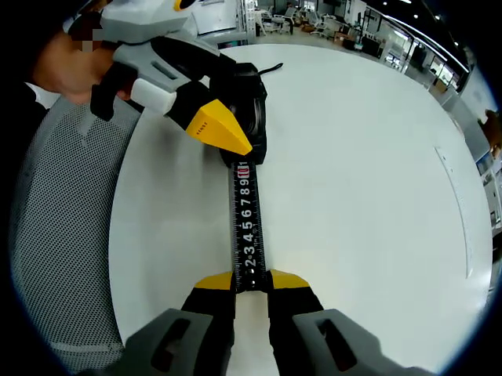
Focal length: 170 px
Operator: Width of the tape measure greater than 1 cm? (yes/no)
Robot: yes
